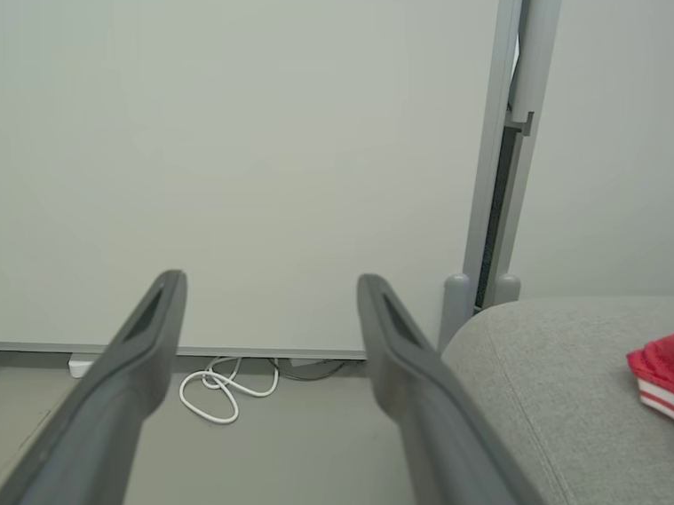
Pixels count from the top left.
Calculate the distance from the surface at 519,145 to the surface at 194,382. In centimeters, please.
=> 70.4
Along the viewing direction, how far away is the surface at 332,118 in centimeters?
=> 65.0
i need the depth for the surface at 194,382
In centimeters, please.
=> 83.2
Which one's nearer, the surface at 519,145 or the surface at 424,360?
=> surface at 424,360
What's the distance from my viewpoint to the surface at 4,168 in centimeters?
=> 65.8
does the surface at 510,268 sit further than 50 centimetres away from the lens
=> Yes.
